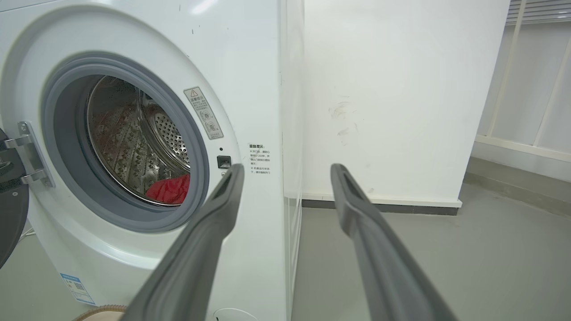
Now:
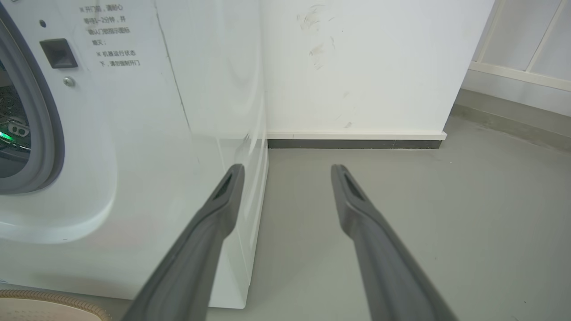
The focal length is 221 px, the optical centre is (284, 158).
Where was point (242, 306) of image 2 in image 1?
out of view
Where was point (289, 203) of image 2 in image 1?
[320, 257]
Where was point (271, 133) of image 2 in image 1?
[305, 194]
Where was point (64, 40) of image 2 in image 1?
[229, 156]
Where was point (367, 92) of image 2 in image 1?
[386, 164]
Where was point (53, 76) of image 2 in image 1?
[216, 171]
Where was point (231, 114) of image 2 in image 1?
[292, 188]
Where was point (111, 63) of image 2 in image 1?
[256, 172]
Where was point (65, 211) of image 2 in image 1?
hidden
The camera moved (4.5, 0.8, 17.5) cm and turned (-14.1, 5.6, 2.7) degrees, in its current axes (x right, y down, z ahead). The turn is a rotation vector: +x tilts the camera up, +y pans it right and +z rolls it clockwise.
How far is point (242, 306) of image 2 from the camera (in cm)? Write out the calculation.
Same point in image 1: out of view, so can't triangulate
Estimated depth ≈ 42.1 cm
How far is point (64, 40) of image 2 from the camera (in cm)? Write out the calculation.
Same point in image 1: (229, 156)
Lens distortion: too large to triangulate
Estimated depth ≈ 15.8 cm
